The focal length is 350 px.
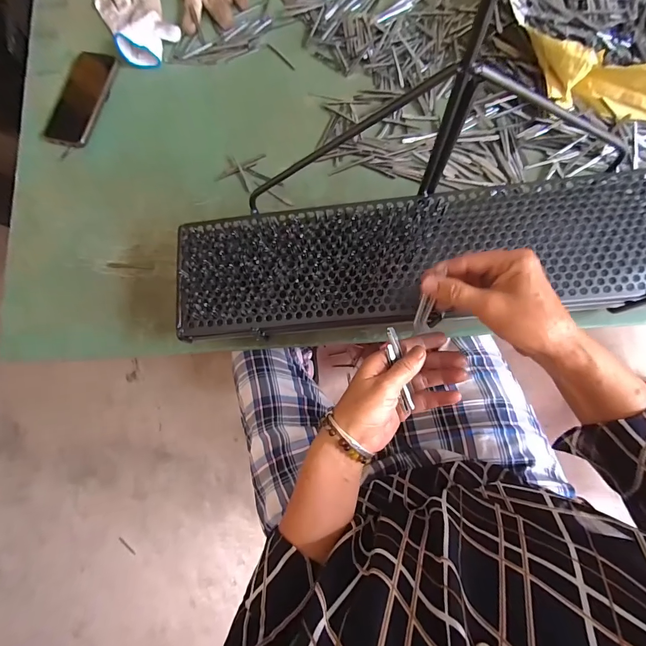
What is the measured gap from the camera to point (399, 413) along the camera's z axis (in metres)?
0.343

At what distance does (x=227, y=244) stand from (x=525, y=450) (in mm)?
448

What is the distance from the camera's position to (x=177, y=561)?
1.035 meters

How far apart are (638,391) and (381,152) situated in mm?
403

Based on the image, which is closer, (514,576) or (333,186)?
(514,576)

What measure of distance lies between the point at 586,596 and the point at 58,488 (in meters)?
1.464

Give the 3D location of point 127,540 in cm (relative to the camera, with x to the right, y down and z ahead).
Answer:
(-59.8, 66.5, 106.0)

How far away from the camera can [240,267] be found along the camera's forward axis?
40.8 centimetres

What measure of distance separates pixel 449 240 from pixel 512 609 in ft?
1.066

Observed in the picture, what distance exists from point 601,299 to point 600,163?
0.681 ft

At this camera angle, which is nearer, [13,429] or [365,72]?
[365,72]

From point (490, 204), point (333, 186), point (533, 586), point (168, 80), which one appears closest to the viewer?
point (533, 586)

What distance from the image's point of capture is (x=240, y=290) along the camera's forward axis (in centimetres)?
40.4

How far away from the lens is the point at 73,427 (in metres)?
1.136

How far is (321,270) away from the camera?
0.398 m

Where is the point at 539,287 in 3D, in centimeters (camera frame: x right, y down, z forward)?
(17.3, -2.9, 27.7)

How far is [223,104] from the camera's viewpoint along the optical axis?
1.792 ft

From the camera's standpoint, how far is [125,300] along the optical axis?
1.652 ft

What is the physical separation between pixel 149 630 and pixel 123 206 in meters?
1.224

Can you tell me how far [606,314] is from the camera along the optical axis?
429mm

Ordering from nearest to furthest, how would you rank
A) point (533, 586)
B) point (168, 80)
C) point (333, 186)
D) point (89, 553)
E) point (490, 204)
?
1. point (533, 586)
2. point (490, 204)
3. point (333, 186)
4. point (168, 80)
5. point (89, 553)

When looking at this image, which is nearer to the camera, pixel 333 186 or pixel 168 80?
pixel 333 186

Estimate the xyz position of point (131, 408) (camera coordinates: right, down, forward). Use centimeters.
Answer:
(-62.1, 27.9, 112.7)
